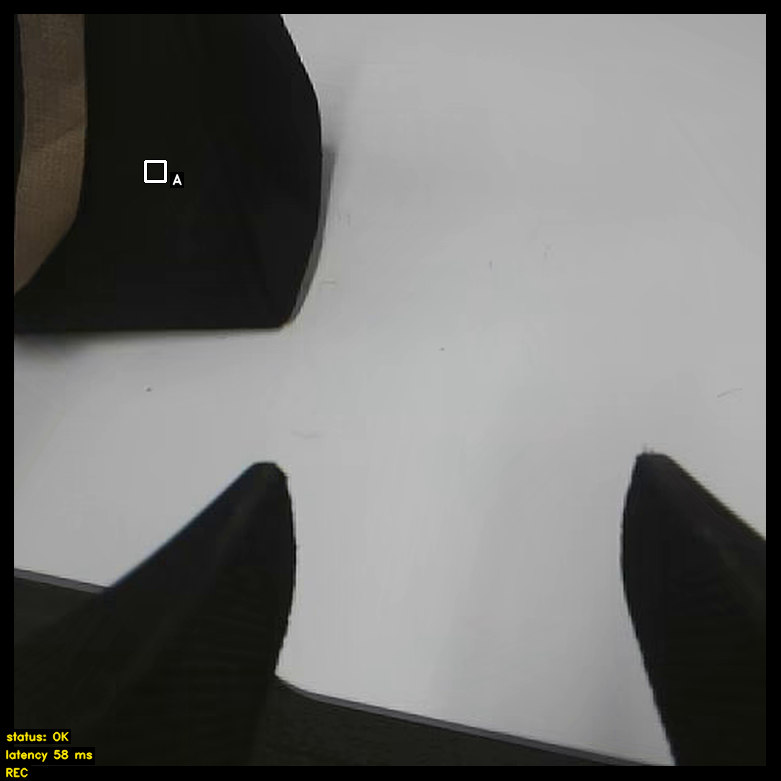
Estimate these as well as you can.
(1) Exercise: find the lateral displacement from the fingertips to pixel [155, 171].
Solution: Around 13.3 cm left.
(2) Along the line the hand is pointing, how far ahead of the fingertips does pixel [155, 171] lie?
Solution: Around 25.5 cm forward.
